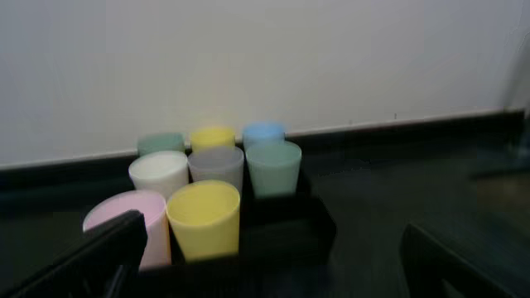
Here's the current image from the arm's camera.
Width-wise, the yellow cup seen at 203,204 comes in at seven centimetres.
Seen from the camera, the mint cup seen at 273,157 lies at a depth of forty centimetres.
